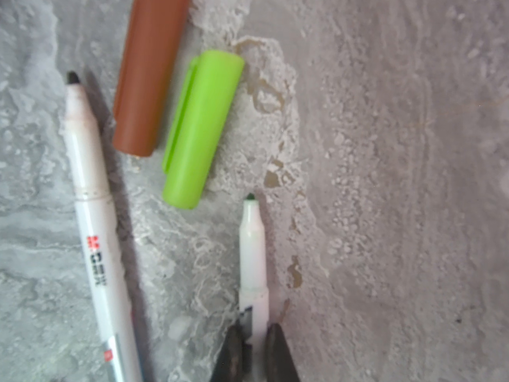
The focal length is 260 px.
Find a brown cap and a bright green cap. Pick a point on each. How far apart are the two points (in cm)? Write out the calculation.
Brown cap: pixel (150, 68), depth: about 6.8 cm
Bright green cap: pixel (201, 127), depth: about 7.2 cm
Gap across the image: about 1.9 cm
Depth gap = 7.2 - 6.8 = 0.4 cm
Total distance = sqrt(gap across the image^2 + depth gap^2) = sqrt(1.9^2 + 0.4^2) = 1.9 cm
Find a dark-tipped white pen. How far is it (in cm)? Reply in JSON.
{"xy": [98, 246], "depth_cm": 7.7}
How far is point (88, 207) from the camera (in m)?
0.07
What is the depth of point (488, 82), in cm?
8.4
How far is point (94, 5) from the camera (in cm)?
7.3
